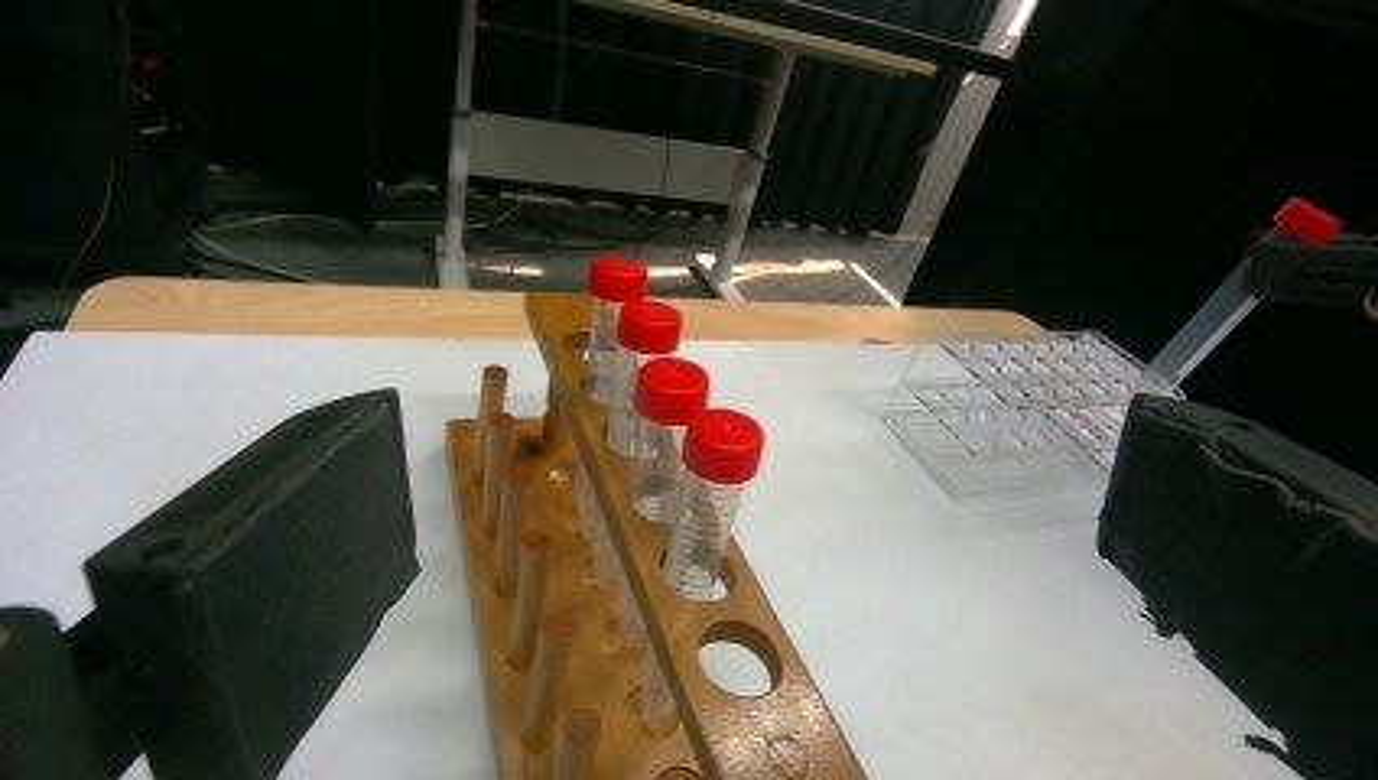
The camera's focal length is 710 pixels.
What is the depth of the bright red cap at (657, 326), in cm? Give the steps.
Physical span ≈ 2.0 cm
Edge pixels: (619, 326), (680, 326)
Span in pixels = 680 - 619 = 61 px
Distance = focal length × physical span / span in pixels = 710 × 2.0 / 61 = 23.3 cm
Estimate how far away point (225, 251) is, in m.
1.596
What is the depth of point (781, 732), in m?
0.169
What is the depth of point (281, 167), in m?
1.651
